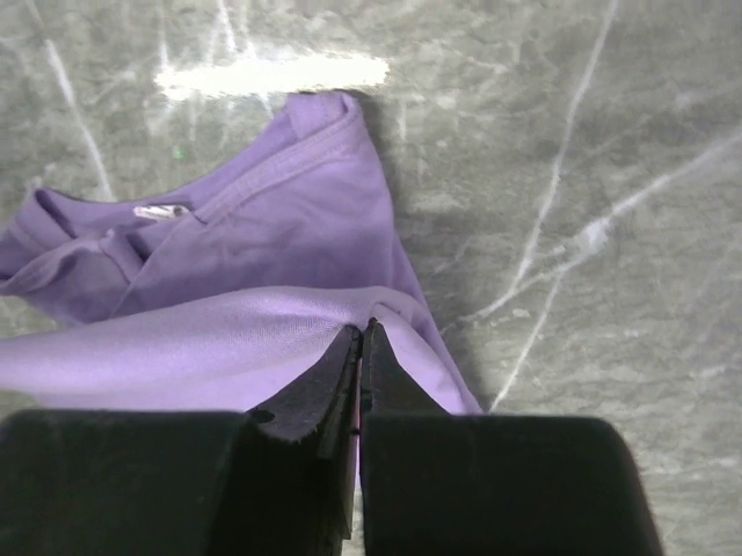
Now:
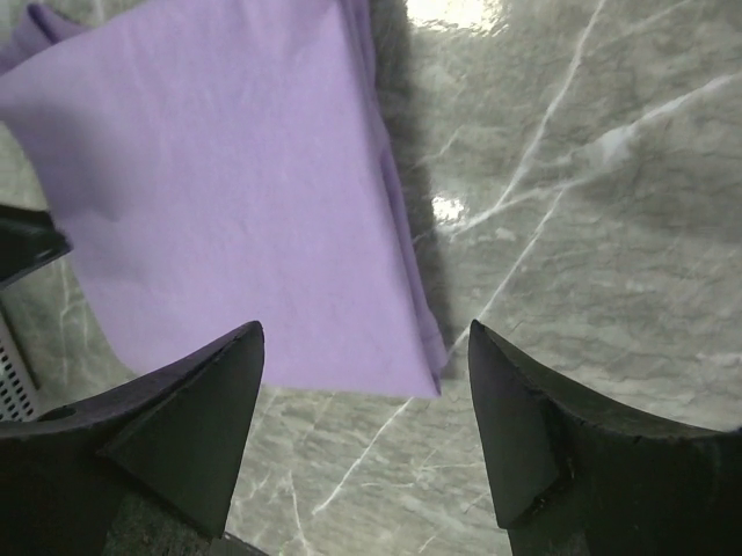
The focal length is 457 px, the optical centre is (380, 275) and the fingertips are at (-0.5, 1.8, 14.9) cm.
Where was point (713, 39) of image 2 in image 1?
[652, 153]
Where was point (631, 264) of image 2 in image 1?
[625, 317]
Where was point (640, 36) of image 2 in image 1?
[600, 156]
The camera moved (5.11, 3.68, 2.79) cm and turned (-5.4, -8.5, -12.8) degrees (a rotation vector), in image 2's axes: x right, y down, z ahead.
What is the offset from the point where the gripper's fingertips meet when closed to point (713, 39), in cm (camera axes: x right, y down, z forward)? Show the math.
Match in image 1: (652, 153)
Lens distortion: small
Corrected for the turn = (652, 153) rotated by (5.4, 8.5, 12.8) degrees = (792, 170)
Shift in y = 170 - 39 = 131 px
Pixels from centre = 170 - 275 = -105 px
Depth = (focal length * move down - pixels from centre * move ahead) / shift = (457 * 3.68 - (-105) * 2.79) / 131 = (1681.76 - (-292.95)) / 131 = 1974.71 / 131 = 15.1 cm
Right of the camera: about 11.2 cm
Down from the camera: about -7.9 cm
From the fingertips = (right, down, depth) - fingertips = (11.2, -7.9, 15.1) - (-0.5, 1.8, 14.9) = (11.7, -9.7, 0.2) cm
Would closing now pinch that exact spot? no
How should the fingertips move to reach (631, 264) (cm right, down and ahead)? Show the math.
Match in image 1: (625, 317)
Lens distortion: small
Corrected for the turn = (625, 317) rotated by (5.4, 8.5, 12.8) degrees = (704, 342)
Shift in y = 342 - 264 = 78 px
Pixels from centre = 342 - 275 = 67 px
Depth = (focal length * move down - pixels from centre * move ahead) / shift = (457 * 3.68 - 67 * 2.79) / 78 = (1681.76 - 186.93) / 78 = 1494.83 / 78 = 19.2 cm
Right of the camera = (x - centre x) * depth / focal length = (631 - 380) * 19.2 / 457 = 10.5 cm
Down from the camera = (y - centre y) * depth / focal length = (264 - 275) * 19.2 / 457 = -0.5 cm
From the fingertips = (right, down, depth) - fingertips = (10.5, -0.5, 19.2) - (-0.5, 1.8, 14.9) = (11.0, -2.3, 4.3) cm
Would closing now pinch that exact spot? no
